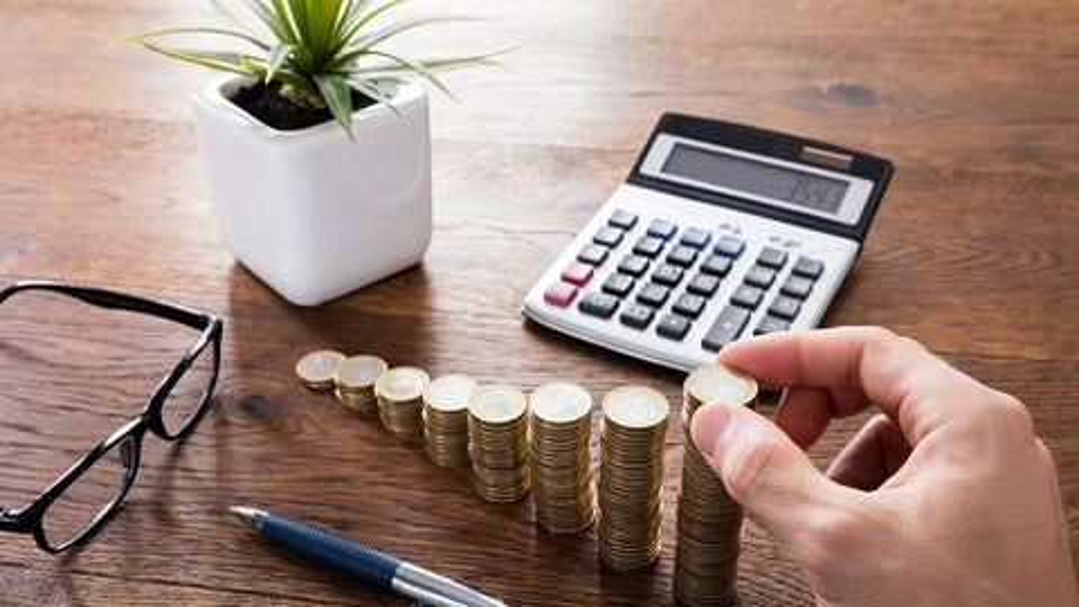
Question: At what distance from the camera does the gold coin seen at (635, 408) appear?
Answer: Approximately 0.821 m.

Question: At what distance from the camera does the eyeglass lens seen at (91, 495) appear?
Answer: Approximately 0.882 m.

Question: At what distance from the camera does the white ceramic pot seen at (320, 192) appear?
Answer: Approximately 0.943 m.

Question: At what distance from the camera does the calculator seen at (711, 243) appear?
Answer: Approximately 0.996 m.

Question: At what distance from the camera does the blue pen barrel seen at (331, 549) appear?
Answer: Approximately 0.845 m.

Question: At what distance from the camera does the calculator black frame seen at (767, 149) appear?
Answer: Approximately 1.042 m.

